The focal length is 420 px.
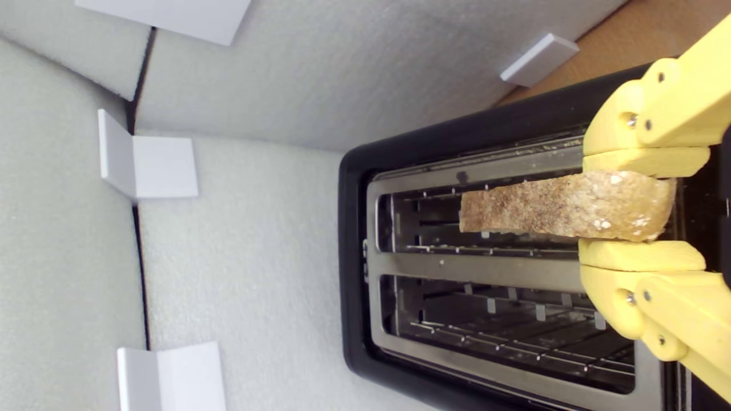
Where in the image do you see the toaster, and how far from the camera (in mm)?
(485,268), 290 mm

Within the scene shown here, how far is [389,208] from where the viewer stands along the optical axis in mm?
377

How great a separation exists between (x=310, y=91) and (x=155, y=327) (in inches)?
10.73

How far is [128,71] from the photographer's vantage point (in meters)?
0.360

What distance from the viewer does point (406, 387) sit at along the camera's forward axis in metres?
0.356

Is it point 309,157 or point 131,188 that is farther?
point 309,157

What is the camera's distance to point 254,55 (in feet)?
1.231

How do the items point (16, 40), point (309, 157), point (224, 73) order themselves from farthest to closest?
point (309, 157)
point (224, 73)
point (16, 40)

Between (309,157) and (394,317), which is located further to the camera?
(309,157)

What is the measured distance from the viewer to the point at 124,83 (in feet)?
1.225

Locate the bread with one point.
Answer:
(562, 206)

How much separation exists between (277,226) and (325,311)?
111mm

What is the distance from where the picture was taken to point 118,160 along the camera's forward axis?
0.388 m

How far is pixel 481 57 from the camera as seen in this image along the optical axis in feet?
1.501

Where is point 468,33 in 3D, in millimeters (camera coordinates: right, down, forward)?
(113, -180, 417)

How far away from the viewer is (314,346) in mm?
451

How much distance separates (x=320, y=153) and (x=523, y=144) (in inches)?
12.58

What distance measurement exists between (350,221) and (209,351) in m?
0.176

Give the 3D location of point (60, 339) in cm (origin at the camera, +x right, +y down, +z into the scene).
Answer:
(-19.8, 8.3, 28.5)
